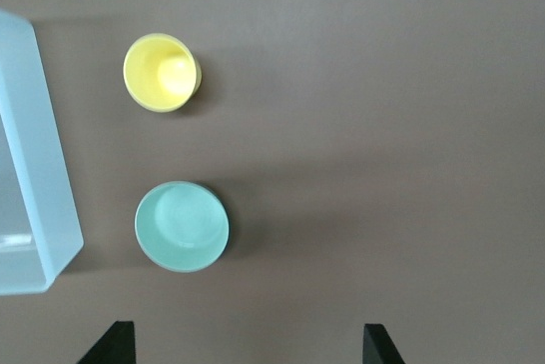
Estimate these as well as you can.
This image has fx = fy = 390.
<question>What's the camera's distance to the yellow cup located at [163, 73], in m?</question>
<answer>0.484 meters, roughly.</answer>
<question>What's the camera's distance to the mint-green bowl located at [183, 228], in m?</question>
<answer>0.543 meters, roughly.</answer>
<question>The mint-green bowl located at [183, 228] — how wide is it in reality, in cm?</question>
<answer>Roughly 12.3 centimeters.</answer>
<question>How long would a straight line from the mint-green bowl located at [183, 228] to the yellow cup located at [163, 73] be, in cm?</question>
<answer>Estimated: 21.0 centimeters.</answer>
